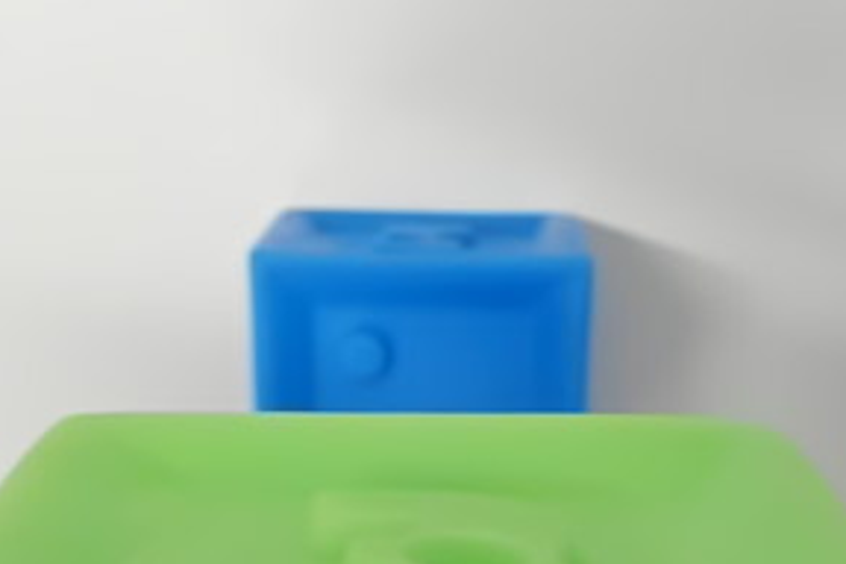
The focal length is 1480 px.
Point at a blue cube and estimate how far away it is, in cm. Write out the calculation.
Position in the image: (383, 309)
Edge pixels: (254, 311), (588, 311)
Apparent size = 588 - 254 = 334 px
Physical size ~ 5.2 cm
Distance = focal length * physical size / apparent size = 1480 * 5.2 / 334 = 23.0 cm
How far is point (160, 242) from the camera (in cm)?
27.7
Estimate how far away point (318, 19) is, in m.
0.265
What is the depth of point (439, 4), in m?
0.264
